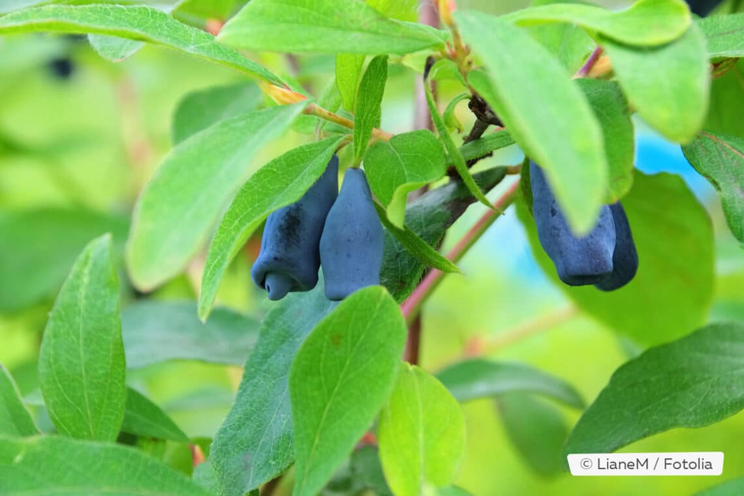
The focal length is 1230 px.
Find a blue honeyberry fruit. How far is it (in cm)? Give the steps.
Position in the image: (295, 239)
Edge pixels: (269, 297), (337, 156)
Size in the image = √((337 − 269)² + (297 − 156)²) = 157 px
Physical size ≈ 2.4 cm
Distance = focal length × physical size ÷ size in the image = 1230 × 2.4 ÷ 157 = 18.8 cm
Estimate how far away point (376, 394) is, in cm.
17.1
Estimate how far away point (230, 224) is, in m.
0.183
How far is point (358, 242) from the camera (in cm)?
18.4
